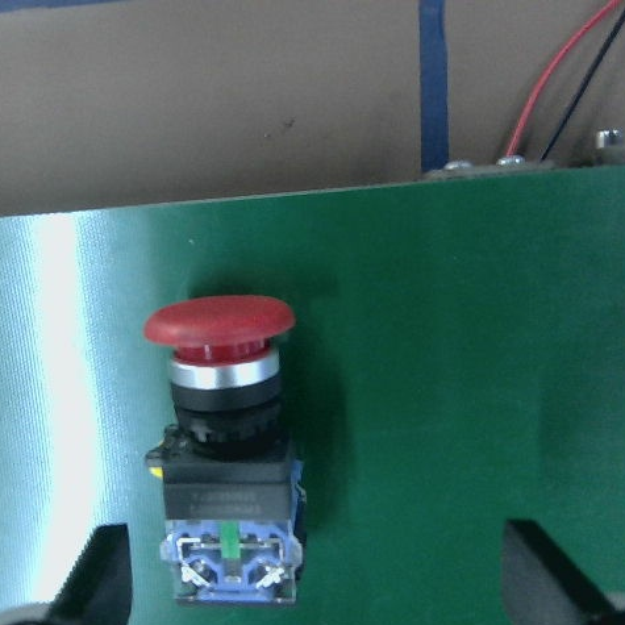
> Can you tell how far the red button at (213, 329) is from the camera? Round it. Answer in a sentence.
The distance between the lens and the red button at (213, 329) is 15 cm.
